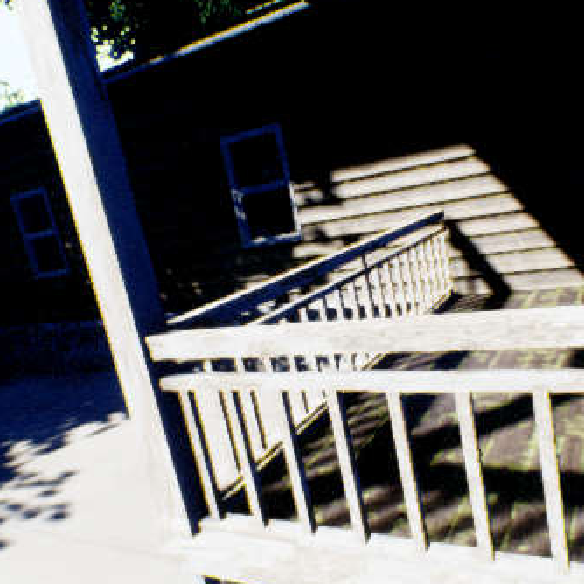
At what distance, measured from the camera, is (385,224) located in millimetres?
7143

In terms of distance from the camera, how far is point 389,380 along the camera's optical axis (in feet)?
6.63

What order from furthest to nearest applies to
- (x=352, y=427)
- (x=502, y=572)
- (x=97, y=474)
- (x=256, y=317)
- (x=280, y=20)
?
(x=256, y=317) → (x=97, y=474) → (x=280, y=20) → (x=352, y=427) → (x=502, y=572)

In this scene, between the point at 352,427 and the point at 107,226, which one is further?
the point at 352,427

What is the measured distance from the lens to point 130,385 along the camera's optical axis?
2686 mm

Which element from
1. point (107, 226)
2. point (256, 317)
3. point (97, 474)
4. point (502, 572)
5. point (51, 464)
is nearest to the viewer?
point (502, 572)

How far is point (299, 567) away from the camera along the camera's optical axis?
2.31m

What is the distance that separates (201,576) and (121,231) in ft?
5.64

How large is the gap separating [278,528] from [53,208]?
921 centimetres

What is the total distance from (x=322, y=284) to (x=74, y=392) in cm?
507

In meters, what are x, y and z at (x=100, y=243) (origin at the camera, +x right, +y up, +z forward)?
(-0.83, 0.21, 2.54)

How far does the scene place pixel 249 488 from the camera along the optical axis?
256cm

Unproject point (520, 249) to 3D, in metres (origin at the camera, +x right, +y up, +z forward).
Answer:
(2.67, 0.49, 6.34)

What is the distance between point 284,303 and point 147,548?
4246 mm

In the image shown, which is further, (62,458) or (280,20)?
(62,458)

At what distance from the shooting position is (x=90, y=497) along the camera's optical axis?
582cm

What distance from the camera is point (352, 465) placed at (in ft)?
7.34

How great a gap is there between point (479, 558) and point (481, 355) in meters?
2.73

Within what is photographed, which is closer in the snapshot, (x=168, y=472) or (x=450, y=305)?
(x=168, y=472)

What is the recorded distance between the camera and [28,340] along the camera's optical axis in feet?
39.2

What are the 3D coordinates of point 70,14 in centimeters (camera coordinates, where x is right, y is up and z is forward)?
(-91, 114, 243)

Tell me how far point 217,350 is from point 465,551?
1.29m

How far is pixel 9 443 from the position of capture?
26.4 feet
